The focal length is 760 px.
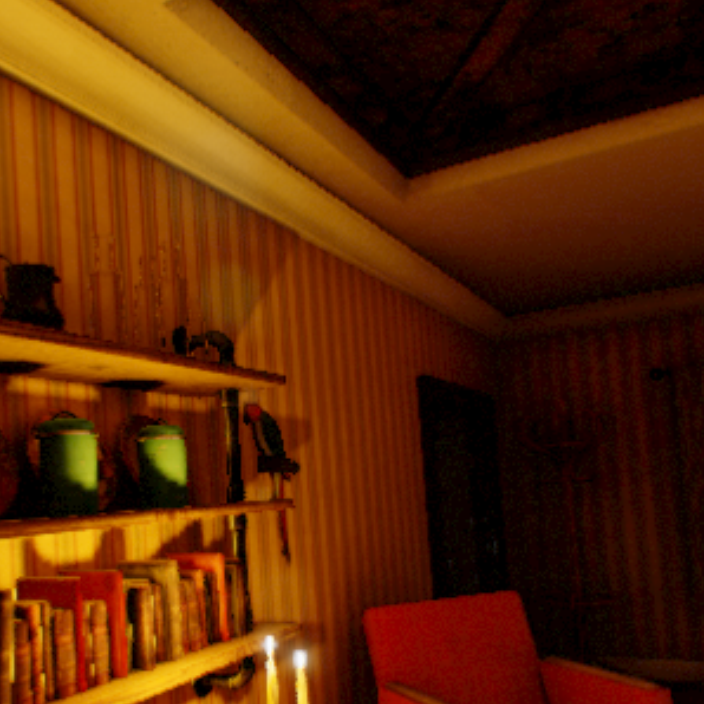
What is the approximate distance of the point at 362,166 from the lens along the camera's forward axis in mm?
3665

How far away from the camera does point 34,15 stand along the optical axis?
2.18 meters

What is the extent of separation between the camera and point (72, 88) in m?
2.36

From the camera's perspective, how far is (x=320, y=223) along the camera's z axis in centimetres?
388

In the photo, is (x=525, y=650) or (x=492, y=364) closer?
(x=525, y=650)

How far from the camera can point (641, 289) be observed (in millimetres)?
6665

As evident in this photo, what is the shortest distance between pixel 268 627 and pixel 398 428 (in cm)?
231

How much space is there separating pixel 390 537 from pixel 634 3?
8.93 feet

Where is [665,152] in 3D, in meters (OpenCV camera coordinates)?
(1.42, -0.88, 3.89)

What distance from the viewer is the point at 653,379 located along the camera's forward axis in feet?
21.6

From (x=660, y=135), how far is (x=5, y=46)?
278 cm

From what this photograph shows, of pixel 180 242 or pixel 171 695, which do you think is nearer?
pixel 171 695

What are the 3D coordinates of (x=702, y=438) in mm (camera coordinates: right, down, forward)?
(2734, 741, 6362)

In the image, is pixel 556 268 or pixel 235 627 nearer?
pixel 235 627

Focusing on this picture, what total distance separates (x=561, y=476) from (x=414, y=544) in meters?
2.19

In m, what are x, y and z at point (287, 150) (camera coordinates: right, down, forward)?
(-0.30, -0.84, 3.37)

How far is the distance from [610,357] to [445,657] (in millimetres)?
4039

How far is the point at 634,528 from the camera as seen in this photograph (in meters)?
6.57

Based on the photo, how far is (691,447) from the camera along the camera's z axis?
21.0 ft

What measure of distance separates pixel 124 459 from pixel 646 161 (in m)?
2.96

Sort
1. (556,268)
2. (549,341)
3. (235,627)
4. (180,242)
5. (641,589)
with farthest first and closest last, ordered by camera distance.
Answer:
1. (549,341)
2. (641,589)
3. (556,268)
4. (180,242)
5. (235,627)

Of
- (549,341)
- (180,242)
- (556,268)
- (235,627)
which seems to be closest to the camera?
(235,627)

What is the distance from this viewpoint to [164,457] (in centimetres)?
211
